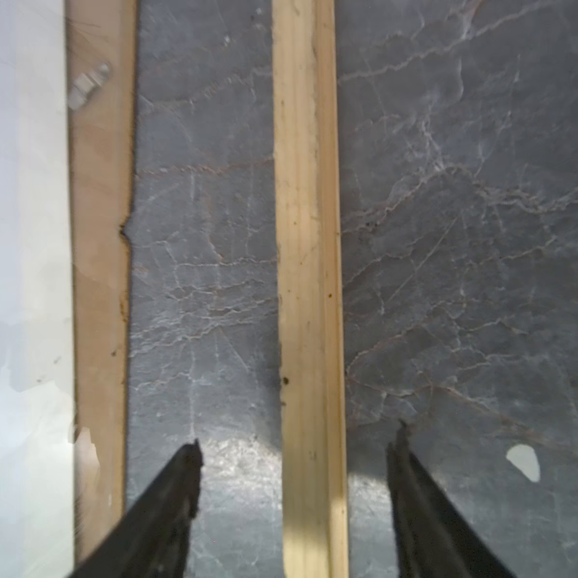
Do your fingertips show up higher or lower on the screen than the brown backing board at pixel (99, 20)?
lower
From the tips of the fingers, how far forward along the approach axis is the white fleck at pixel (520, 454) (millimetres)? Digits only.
10
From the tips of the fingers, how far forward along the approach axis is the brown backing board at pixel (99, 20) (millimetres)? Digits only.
108
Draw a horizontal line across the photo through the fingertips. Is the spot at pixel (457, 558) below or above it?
below
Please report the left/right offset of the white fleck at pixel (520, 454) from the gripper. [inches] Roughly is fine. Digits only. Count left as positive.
-3
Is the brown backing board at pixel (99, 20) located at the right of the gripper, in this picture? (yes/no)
no
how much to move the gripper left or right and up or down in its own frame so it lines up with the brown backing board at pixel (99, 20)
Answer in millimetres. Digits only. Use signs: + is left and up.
79, 116
